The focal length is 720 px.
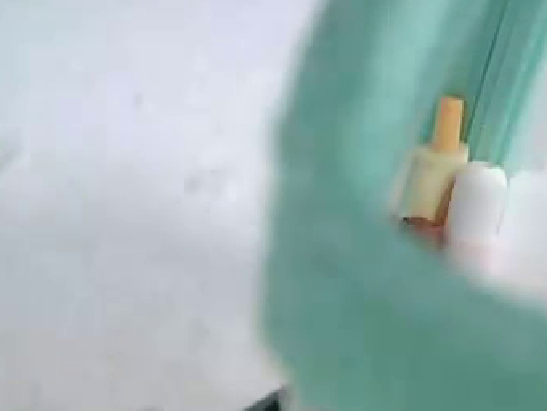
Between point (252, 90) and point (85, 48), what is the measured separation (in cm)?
9.0

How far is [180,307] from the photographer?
29.3cm

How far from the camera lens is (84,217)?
0.32 metres

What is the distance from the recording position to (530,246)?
0.29 m

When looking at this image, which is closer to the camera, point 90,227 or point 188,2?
point 90,227

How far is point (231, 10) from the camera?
423 mm

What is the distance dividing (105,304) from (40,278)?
2.9 cm

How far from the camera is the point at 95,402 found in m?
0.27

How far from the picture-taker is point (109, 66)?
388 mm

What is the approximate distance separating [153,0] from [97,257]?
179 mm

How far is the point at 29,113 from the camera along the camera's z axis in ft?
1.20

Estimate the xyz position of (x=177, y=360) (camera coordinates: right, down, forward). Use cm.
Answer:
(-3.6, 5.9, 27.7)

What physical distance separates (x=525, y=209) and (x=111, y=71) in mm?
217

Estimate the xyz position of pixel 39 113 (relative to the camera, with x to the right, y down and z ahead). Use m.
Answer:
(-0.110, -0.043, 0.365)

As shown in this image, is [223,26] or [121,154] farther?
[223,26]

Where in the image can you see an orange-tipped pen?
(441,150)

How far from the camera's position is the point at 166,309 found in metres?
0.29
